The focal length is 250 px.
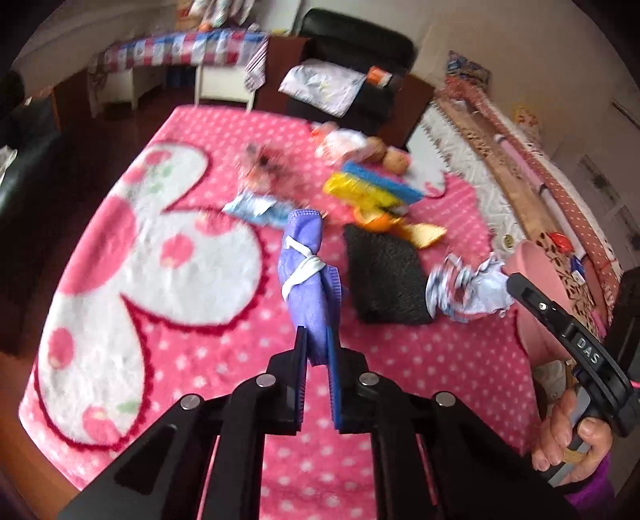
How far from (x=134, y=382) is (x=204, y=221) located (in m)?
0.145

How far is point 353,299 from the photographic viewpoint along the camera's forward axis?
0.629 feet

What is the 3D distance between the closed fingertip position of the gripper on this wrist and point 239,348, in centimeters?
6.1

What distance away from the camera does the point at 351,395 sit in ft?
0.244

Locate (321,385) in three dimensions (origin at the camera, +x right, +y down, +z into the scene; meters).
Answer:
(0.002, 0.078, 0.157)

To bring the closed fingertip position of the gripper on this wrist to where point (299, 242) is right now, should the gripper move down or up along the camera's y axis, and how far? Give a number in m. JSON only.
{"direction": "up", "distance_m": 0.053}

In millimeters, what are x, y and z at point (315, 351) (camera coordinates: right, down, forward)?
(-2, 40, 117)

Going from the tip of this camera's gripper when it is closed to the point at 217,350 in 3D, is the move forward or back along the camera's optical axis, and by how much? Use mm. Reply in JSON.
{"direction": "forward", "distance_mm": 19}

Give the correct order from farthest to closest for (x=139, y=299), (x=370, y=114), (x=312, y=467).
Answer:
(x=370, y=114) > (x=139, y=299) > (x=312, y=467)

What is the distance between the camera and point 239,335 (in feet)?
0.525

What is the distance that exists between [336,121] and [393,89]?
1.351ft

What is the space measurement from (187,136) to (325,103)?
1.110m

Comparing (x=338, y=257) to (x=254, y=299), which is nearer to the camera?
(x=254, y=299)

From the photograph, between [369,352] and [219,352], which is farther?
[369,352]

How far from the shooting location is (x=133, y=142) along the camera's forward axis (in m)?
0.913

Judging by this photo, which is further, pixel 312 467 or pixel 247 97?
pixel 247 97

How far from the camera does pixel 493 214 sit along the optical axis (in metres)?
0.648

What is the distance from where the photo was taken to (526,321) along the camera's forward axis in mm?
244

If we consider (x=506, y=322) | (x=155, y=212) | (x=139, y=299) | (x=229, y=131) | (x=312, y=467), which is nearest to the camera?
(x=312, y=467)

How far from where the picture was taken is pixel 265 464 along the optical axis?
0.117m

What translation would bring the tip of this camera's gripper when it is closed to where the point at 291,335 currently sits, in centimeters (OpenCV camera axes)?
(-1.9, 1.1, 4.1)

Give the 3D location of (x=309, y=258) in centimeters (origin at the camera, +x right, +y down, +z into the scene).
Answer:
(-0.5, -0.8, 14.4)

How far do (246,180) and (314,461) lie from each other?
9.65 inches

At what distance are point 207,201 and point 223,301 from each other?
0.105 m

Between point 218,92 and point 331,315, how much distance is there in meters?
1.607

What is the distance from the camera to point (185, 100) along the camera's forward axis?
47.67 inches

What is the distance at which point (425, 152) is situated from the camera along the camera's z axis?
1.111 meters
